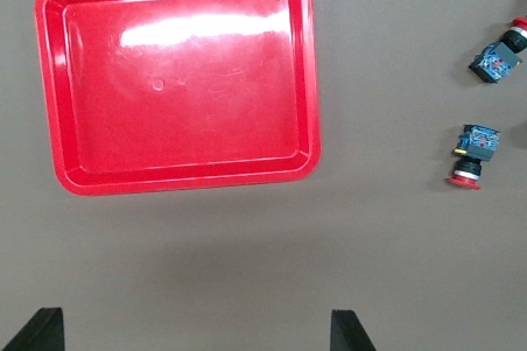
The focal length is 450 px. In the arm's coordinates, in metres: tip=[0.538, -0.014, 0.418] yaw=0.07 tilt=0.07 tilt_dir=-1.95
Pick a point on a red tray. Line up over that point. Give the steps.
Red tray: at (181, 78)
Spot straight below the gripper: (229, 147)
Offset right in the image ≈ -0.060 m
Offset up in the image ≈ 0.088 m
Image right, in the arm's axes = (cos(yaw), sin(yaw)) = (cos(0.07), sin(0.07)) = (0.998, 0.070)
Image up, in the arm's axes = (-sin(yaw), cos(yaw)) = (-0.070, 0.998)
Move = offset right × image right + offset up × image up = -0.060 × (0.998, 0.070) + 0.088 × (-0.070, 0.998) = (-0.066, 0.084) m
Goal = tip + move = (0.538, -0.014) + (-0.066, 0.084) = (0.472, 0.070) m
Distance to move = √((-0.066)² + 0.084²) = 0.107 m
Lined up before moving (within 0.02 m)? 0.107 ≥ 0.02, so no
